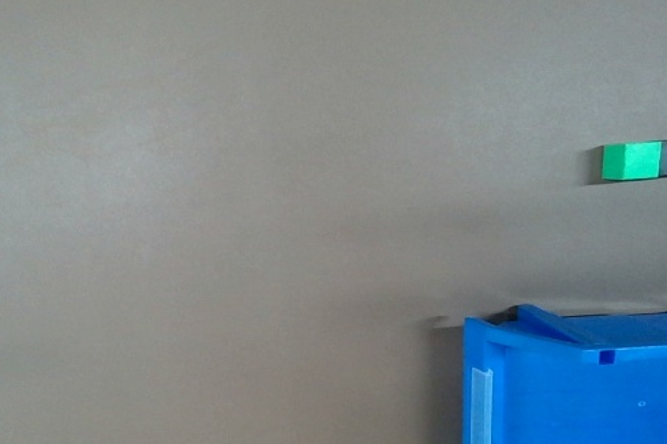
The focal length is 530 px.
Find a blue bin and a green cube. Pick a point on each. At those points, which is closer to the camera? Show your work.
Blue bin: pixel (583, 406), depth ≈ 59.3 cm
Green cube: pixel (630, 161), depth ≈ 51.5 cm
Depths: 51.5 < 59.3
Answer: green cube
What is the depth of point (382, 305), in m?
0.58
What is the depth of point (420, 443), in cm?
60.7
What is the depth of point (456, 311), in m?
0.58
